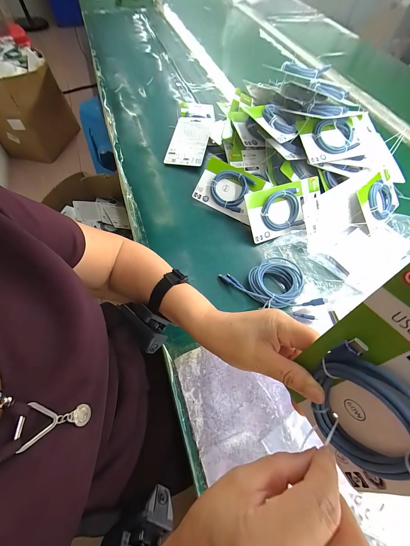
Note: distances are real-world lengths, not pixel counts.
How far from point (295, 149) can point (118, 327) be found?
50.2cm

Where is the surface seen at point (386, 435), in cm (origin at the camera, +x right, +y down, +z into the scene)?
(11.8, 10.6, 13.9)

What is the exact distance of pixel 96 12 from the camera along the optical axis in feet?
4.053

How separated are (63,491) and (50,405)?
6.6cm

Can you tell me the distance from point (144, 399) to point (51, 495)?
0.171 metres

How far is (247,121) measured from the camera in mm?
501

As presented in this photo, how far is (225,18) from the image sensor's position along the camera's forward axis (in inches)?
56.74

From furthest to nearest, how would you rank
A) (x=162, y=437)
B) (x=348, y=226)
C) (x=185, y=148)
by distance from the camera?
(x=185, y=148) > (x=348, y=226) > (x=162, y=437)

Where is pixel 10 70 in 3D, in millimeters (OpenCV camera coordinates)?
(-1150, -1201, 1285)

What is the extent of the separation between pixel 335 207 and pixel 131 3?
169.9cm

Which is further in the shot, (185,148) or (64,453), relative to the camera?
(185,148)

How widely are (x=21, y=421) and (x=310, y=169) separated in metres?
0.610

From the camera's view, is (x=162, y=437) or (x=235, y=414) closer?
(x=235, y=414)

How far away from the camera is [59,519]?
15.9 cm

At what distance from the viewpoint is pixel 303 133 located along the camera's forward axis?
448 millimetres

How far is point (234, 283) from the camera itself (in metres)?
0.390

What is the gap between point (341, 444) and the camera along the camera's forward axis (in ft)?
0.516

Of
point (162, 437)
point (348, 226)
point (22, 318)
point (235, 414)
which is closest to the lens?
point (22, 318)

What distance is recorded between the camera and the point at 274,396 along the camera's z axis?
312mm

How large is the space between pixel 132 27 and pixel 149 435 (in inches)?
72.44

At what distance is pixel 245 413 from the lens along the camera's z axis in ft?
0.986

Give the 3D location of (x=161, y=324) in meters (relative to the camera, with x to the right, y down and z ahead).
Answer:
(-0.056, 0.068, 0.282)

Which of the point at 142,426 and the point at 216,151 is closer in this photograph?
the point at 142,426
